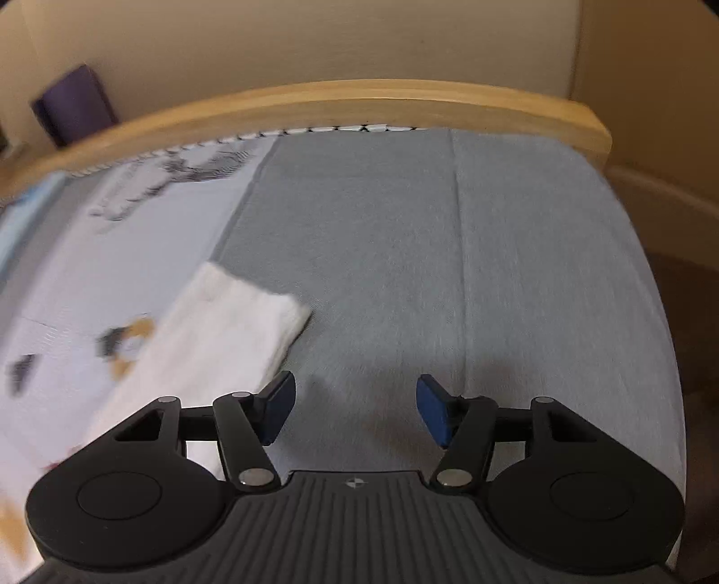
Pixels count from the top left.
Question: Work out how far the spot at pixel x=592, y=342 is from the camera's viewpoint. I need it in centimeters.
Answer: About 18.3 cm from the camera.

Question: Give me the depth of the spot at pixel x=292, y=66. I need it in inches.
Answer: 26.3 in, roughly.

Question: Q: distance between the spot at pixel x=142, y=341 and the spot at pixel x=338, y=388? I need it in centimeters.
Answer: Around 16.4 cm.

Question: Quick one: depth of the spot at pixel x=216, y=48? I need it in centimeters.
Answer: Roughly 62.1 cm.

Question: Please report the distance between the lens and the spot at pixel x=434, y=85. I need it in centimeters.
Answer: 34.5 cm from the camera.

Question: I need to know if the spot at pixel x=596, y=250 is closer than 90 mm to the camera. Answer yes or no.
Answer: no

